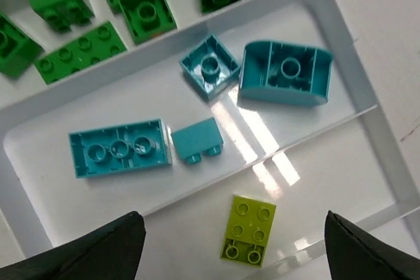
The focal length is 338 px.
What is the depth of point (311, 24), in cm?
26.4
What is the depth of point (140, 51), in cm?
22.8
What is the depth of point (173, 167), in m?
0.26
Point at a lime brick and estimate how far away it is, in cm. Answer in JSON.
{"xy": [249, 229], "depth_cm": 24.4}
